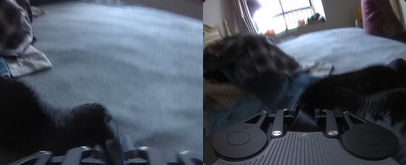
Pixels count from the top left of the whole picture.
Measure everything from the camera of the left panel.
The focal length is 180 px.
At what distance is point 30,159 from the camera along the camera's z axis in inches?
3.13

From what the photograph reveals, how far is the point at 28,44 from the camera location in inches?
18.85

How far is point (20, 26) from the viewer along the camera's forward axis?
17.91 inches

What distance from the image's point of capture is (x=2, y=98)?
0.175m

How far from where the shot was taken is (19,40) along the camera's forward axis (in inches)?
17.64

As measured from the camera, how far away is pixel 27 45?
1.541ft

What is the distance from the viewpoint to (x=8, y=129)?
0.173m

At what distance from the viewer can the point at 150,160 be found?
0.257ft
